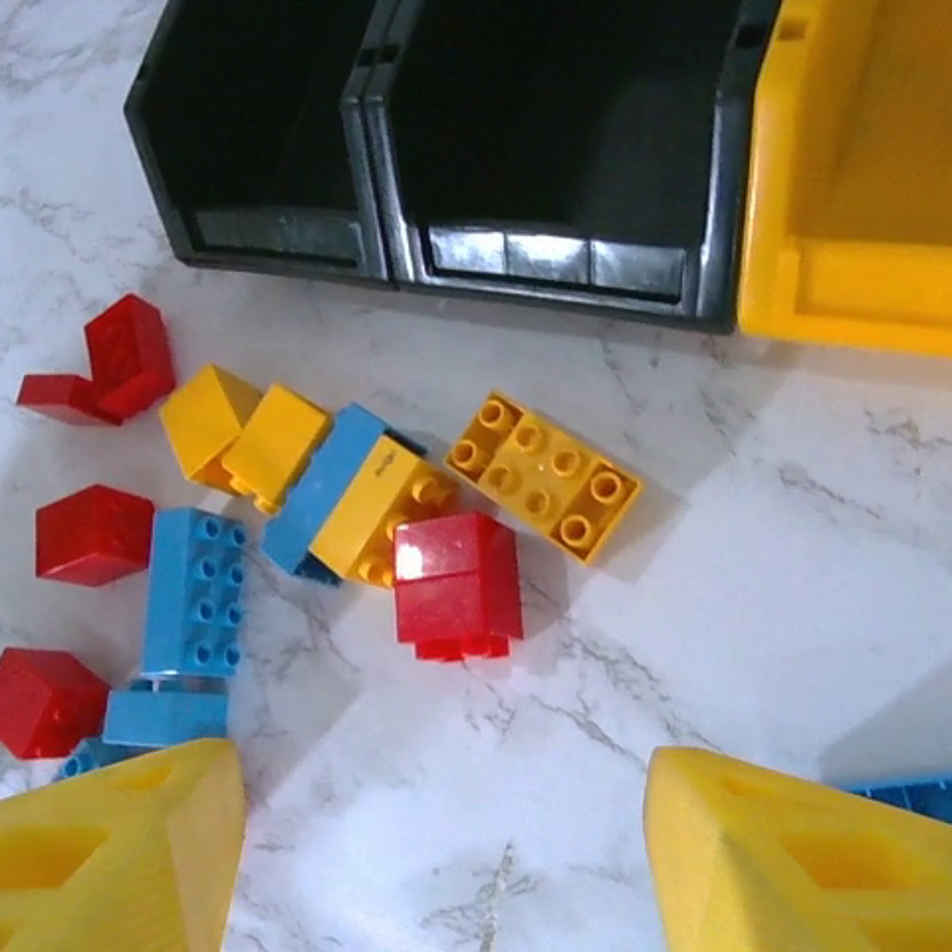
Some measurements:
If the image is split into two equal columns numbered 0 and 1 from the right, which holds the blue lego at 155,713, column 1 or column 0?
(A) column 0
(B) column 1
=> (B)
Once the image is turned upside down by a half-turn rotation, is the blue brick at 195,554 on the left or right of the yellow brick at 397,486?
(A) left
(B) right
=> (B)
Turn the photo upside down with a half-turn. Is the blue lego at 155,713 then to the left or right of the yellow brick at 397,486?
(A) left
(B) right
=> (B)
